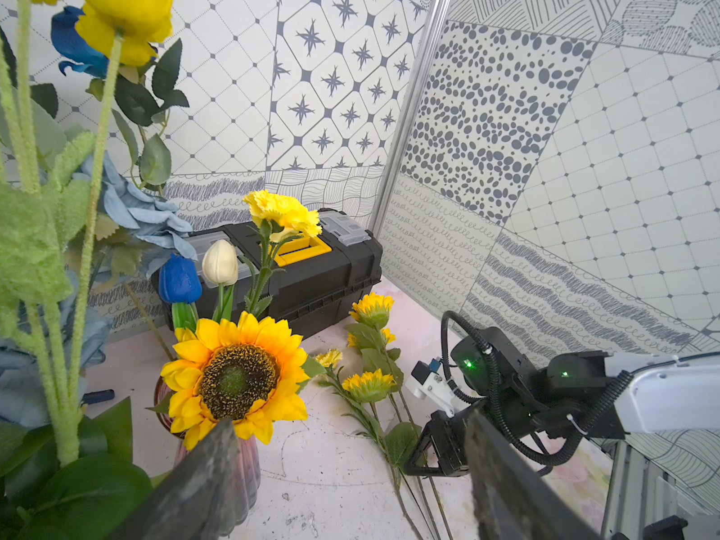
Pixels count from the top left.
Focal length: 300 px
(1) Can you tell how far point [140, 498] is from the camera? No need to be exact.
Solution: 17 centimetres.
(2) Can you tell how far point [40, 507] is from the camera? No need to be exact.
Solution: 15 centimetres.
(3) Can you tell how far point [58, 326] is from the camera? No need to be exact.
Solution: 14 centimetres.
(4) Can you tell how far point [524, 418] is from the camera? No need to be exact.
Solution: 35 centimetres.
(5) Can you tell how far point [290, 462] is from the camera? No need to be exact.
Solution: 44 centimetres.
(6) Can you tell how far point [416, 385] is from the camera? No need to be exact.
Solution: 50 centimetres.
